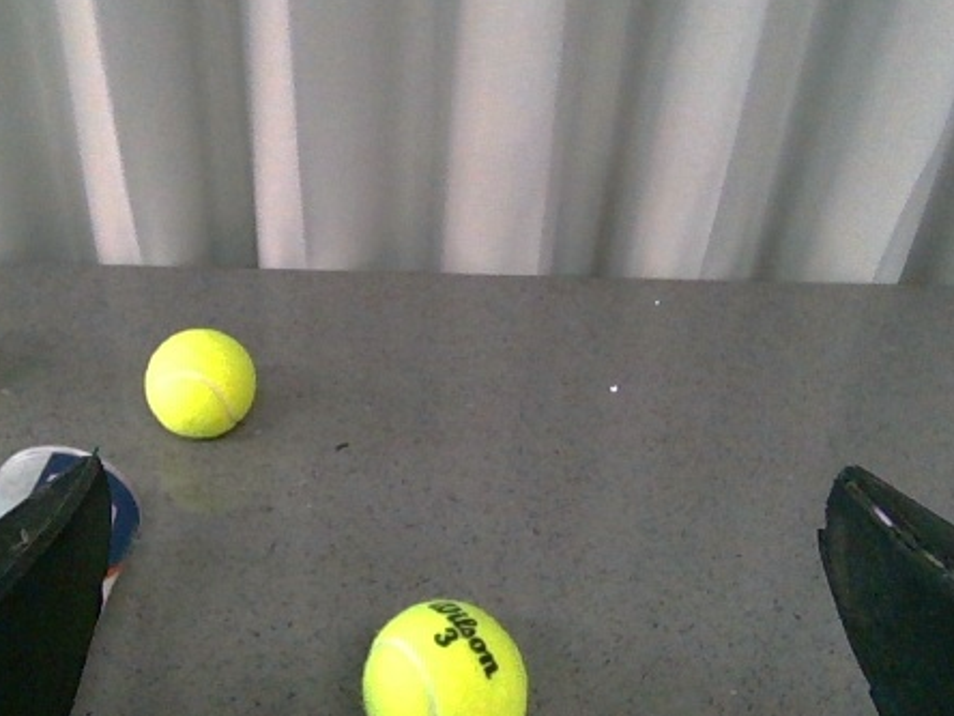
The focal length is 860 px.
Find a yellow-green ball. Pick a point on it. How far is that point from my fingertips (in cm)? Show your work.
Where the fingertips would meet: pixel (450, 486), depth ≈ 10.0 cm
Yellow-green ball: pixel (441, 686), depth ≈ 32.6 cm
Forward = object depth - fingertip depth = 32.6 - 10.0 = 22.6 cm
Right of the fingertips ≈ 1.4 cm
Down from the fingertips ≈ 12.8 cm
Distance = √(forward² + right² + down²) = √(22.6² + 1.4² + 12.8²) = 26.0 cm
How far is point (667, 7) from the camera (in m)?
0.65
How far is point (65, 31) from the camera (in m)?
0.64
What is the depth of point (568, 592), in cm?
43.7
